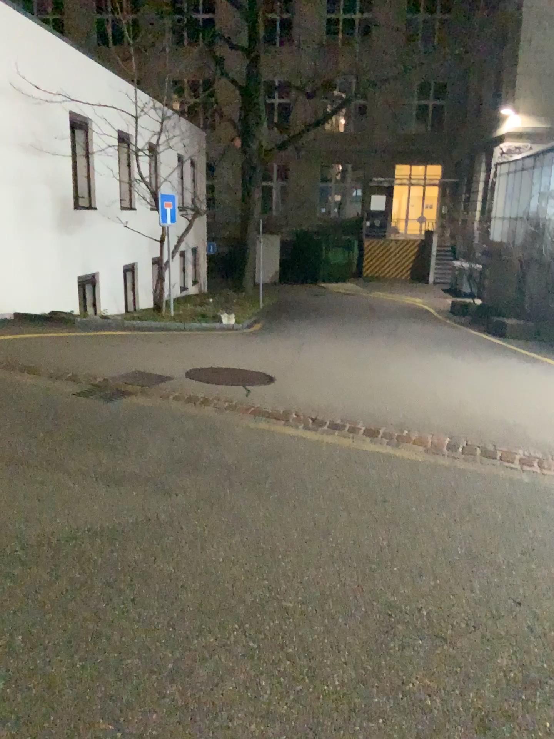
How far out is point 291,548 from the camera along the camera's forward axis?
317 cm

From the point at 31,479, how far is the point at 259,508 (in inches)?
55.7

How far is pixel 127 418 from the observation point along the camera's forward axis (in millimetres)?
4992

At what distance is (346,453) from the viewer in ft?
15.0

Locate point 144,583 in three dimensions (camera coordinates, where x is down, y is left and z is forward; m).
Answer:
(1.00, 0.60, 2.78)

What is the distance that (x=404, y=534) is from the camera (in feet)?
11.1

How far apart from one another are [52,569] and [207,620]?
0.82 m

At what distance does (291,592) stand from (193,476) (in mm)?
1373

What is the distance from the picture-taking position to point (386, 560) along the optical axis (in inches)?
123

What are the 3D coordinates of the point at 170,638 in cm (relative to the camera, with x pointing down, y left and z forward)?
(109, 42, 243)

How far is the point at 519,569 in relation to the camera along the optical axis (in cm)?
311

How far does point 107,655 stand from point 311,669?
0.77 metres

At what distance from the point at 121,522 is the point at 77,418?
181 cm

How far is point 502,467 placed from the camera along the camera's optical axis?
4.41 metres

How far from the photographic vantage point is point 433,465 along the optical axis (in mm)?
4422

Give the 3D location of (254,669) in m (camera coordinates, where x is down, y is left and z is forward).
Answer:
(1.15, 0.08, 2.30)

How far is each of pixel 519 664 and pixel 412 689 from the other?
1.62 ft

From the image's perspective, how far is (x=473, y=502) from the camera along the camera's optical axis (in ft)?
12.6
